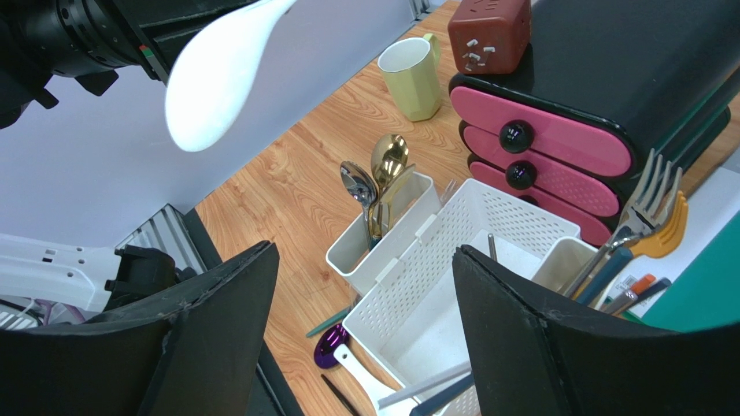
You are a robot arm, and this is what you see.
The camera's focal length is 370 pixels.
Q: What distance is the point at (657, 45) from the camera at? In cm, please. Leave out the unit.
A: 29.5
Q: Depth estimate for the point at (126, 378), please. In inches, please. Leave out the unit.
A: 2.4
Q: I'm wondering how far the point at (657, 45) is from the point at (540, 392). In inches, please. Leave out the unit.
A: 13.4
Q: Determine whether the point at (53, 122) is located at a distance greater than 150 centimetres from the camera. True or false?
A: False.
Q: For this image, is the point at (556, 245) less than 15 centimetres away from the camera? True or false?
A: False.
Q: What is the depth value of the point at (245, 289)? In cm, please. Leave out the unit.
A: 11.6
